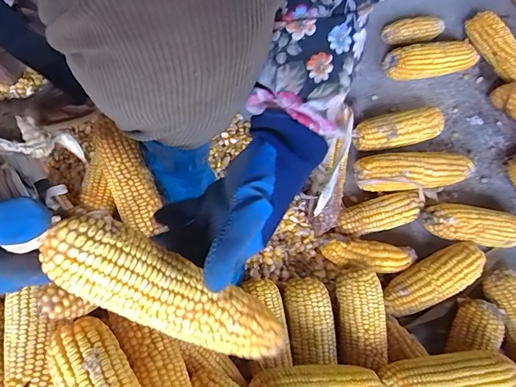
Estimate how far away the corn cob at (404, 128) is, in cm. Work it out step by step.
Endpoints: (352, 137), (445, 120)
True size ≈ 14.8 cm
Size in the image = √((445 - 352)² + (137 - 120)²) = 95 px
Focal length ≈ 400 px
Depth = focal length · true size / size in the image = 400 · 14.8 / 95 = 62.3 cm
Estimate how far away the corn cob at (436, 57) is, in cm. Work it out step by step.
Endpoints: (381, 67), (478, 54)
True size ≈ 16.5 cm
Size in the image = √((478 - 381)² + (67 - 54)²) = 98 px
Depth = focal length · true size / size in the image = 400 · 16.5 / 98 = 67.3 cm
